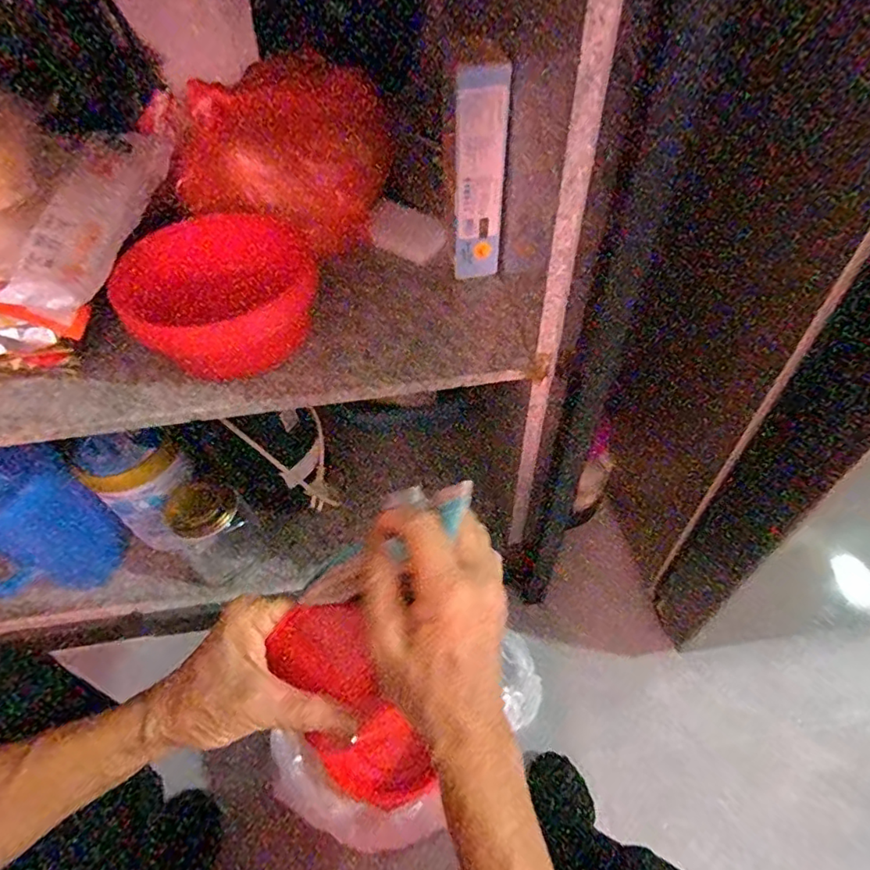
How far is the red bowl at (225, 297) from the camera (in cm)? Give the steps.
Edge pixels: (106, 297), (316, 297)
True span ≈ 20.1 cm
Span in pixels = 316 − 106 = 210 px
Focal length ≈ 550 px
Depth = focal length × true span ÷ span in pixels = 550 × 20.1 ÷ 210 = 52.6 cm
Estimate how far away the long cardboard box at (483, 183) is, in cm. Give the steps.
Edge pixels: (483, 64), (481, 278)
True span ≈ 20.0 cm
Span in pixels = √((483 − 481)² + (278 − 64)²) = 214 px
Depth = focal length × true span ÷ span in pixels = 550 × 20.0 ÷ 214 = 51.4 cm
